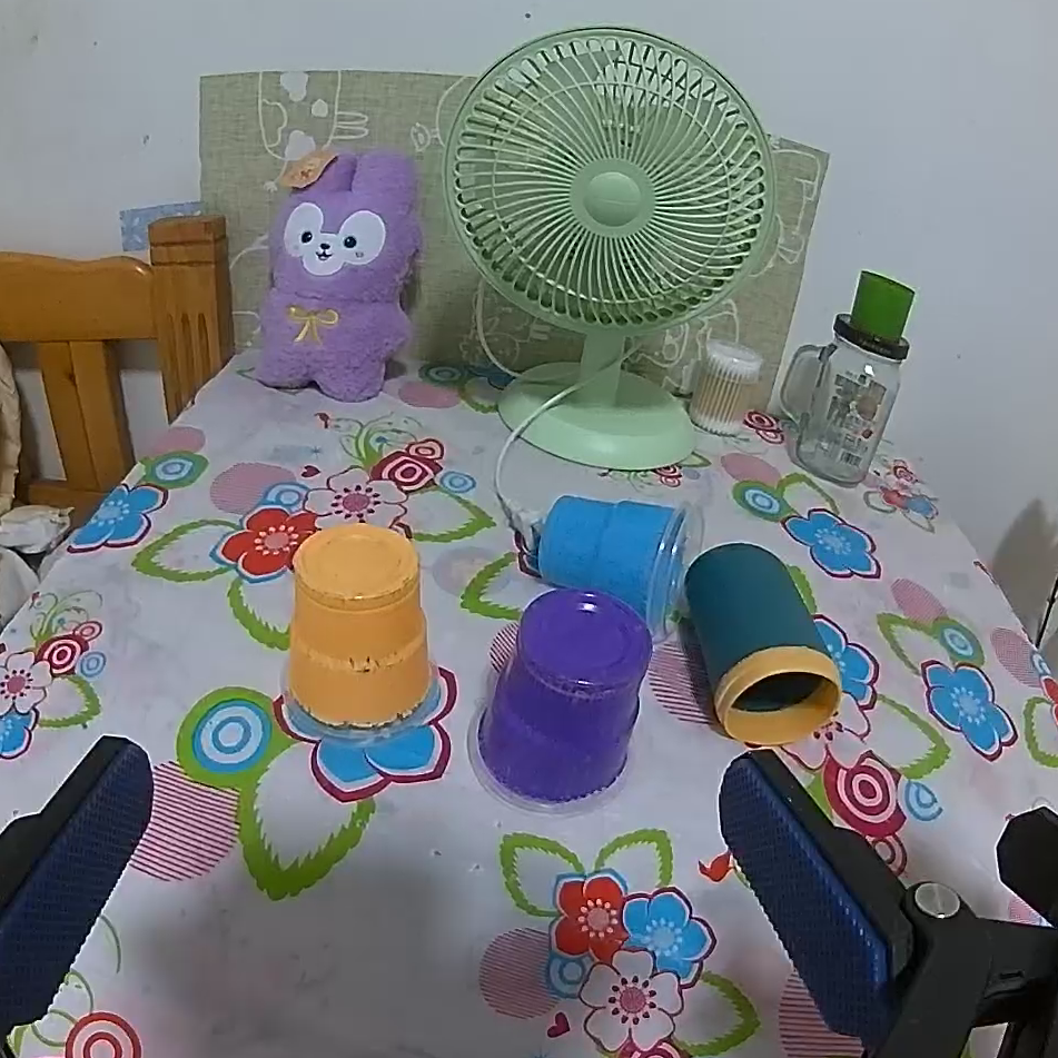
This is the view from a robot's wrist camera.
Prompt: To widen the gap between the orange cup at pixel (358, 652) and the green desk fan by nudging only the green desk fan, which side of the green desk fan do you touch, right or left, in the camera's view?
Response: left

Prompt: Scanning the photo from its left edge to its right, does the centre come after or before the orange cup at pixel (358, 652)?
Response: after

